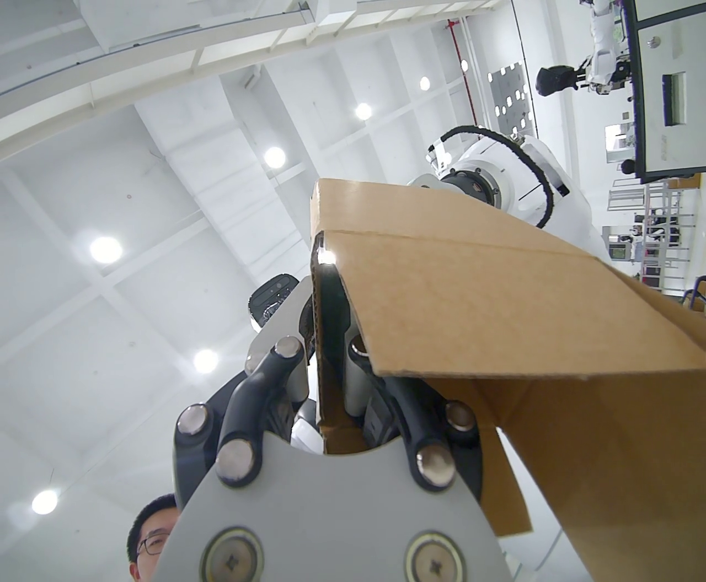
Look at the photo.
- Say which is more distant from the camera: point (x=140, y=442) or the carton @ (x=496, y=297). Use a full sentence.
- Of point (x=140, y=442) and the carton @ (x=496, y=297), the one sitting further away is point (x=140, y=442).
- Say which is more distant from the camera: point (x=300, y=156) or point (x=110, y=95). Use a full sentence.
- Of point (x=300, y=156) and point (x=110, y=95), the one sitting further away is point (x=300, y=156).
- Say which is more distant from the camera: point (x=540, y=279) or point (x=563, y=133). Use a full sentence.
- Of point (x=540, y=279) and point (x=563, y=133), the one sitting further away is point (x=563, y=133).
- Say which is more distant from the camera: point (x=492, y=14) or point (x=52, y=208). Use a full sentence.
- Of point (x=492, y=14) and point (x=52, y=208), the one sitting further away is point (x=492, y=14).
